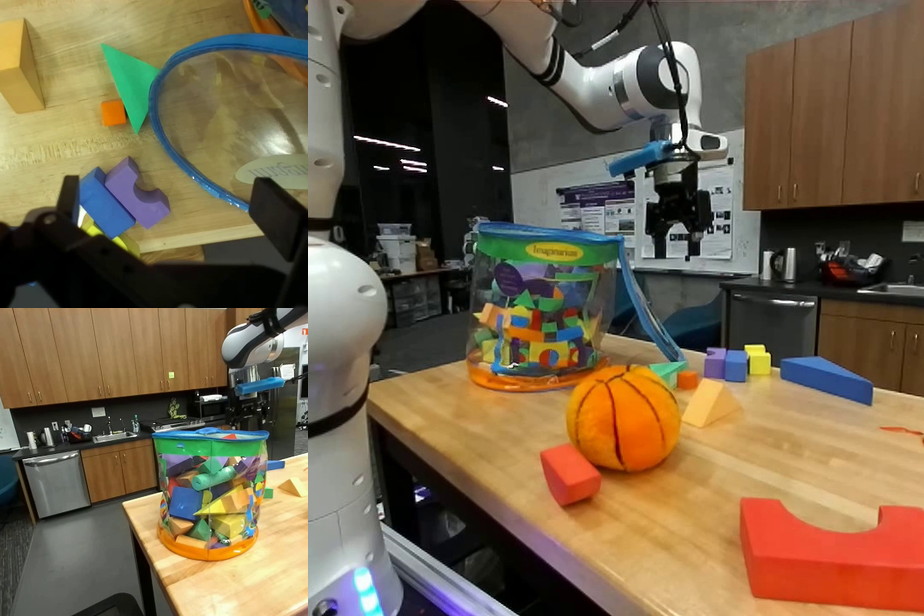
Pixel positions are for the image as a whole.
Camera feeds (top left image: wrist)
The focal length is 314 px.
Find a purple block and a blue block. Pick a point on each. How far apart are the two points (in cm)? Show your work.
Purple block: at (134, 198), depth ≈ 36.0 cm
Blue block: at (108, 207), depth ≈ 36.4 cm
Difference in the image plane ≈ 3.1 cm
Depth difference = 36.4 − 36.0 = 0.4 cm
Total distance = √(difference in the image plane² + depth difference²) = √(3.1² + 0.4²) = 3.1 cm
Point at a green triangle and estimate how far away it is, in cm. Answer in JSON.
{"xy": [131, 83], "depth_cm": 32.7}
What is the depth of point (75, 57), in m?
0.360
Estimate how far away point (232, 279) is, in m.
0.088
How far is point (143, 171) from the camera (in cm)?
39.5
